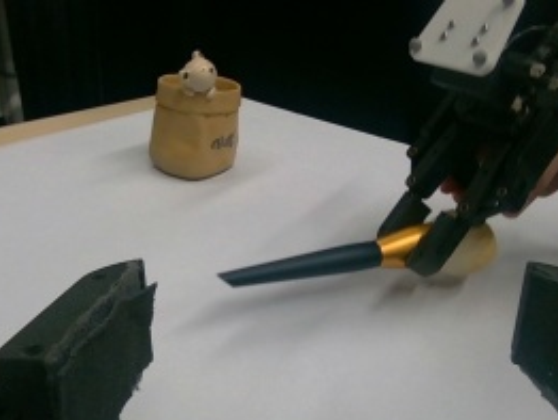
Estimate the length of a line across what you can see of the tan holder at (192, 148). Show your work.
Real span: about 7.1 cm
Opposite edges: (191, 178), (196, 95)
Span in the image = sqrt((196 - 191)^2 + (178 - 95)^2) = 83 px
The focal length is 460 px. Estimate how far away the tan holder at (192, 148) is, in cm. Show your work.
Depth = focal length * real span / span in the image = 460 * 7.1 / 83 = 39.3 cm
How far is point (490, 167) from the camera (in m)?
0.26
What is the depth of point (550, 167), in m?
0.27
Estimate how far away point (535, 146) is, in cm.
24.7
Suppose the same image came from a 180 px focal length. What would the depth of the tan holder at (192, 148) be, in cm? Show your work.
Depth = focal length * real span / span in the image = 180 * 7.1 / 83 = 15.4 cm
